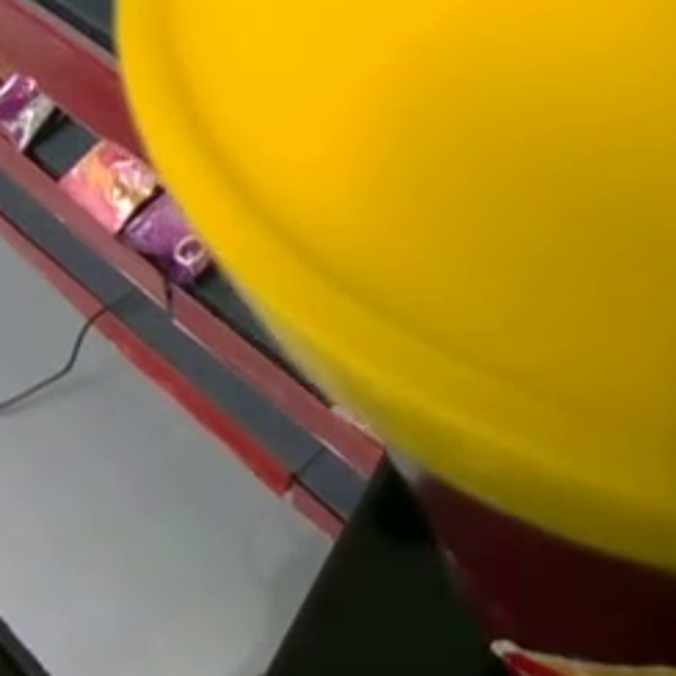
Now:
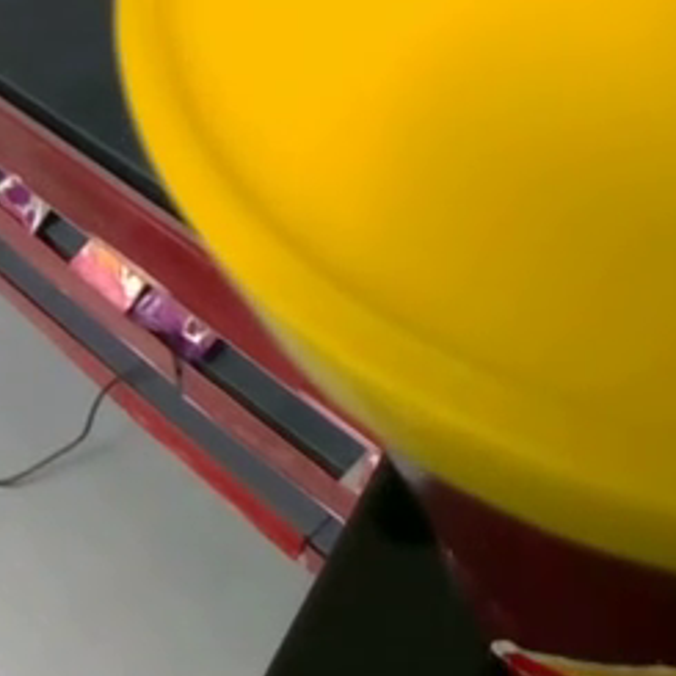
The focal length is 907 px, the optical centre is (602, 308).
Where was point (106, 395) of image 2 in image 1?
[92, 326]
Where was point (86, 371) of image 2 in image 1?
[72, 300]
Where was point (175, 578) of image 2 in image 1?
[160, 511]
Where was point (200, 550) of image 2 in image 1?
[186, 484]
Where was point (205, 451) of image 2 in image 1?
[193, 384]
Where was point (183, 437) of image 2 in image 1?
[171, 370]
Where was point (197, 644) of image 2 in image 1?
[181, 576]
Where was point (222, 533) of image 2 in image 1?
[208, 468]
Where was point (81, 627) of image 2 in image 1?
[64, 557]
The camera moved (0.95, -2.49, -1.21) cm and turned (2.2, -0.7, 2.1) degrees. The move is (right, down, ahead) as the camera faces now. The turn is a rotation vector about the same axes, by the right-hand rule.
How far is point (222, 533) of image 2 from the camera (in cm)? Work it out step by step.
In image 1: (208, 468)
Lens distortion: small
Without the rotation = (208, 468) rotated by (-2.2, 0.7, -2.1) degrees = (225, 517)
Shift in y = 517 - 533 = -16 px
Pixels from centre = 517 - 308 = 209 px
Depth = (focal length * move down - pixels from centre * move ahead) / shift = (907 * (-2.49) - 209 * (-1.21)) / (-16) = (-2258.43 - (-252.89)) / (-16) = -2005.54 / (-16) = 125.3 cm
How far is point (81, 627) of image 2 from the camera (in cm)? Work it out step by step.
In image 1: (64, 557)
Lens distortion: small
Without the rotation = (64, 557) rotated by (-2.2, 0.7, -2.1) degrees = (83, 612)
Shift in y = 612 - 627 = -15 px
Pixels from centre = 612 - 308 = 304 px
Depth = (focal length * move down - pixels from centre * move ahead) / shift = (907 * (-2.49) - 304 * (-1.21)) / (-15) = (-2258.43 - (-367.84)) / (-15) = -1890.59 / (-15) = 126.0 cm
